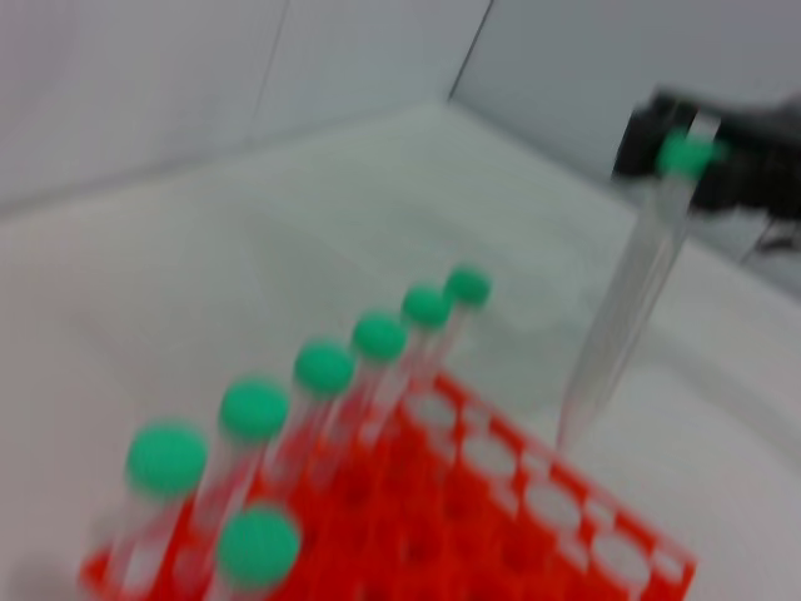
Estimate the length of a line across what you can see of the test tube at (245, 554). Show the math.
Real span ≈ 1.8 cm
Opposite edges: (215, 548), (293, 565)
Apparent span = √((293 - 215)² + (565 - 548)²) = 80 px
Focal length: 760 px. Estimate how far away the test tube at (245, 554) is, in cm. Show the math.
Depth = focal length × real span / apparent span = 760 × 1.8 / 80 = 17.1 cm
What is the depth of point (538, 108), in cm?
86.7
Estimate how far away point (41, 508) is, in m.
0.284
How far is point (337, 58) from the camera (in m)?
0.638
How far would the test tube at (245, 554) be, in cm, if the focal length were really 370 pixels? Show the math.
Depth = focal length × real span / apparent span = 370 × 1.8 / 80 = 8.3 cm
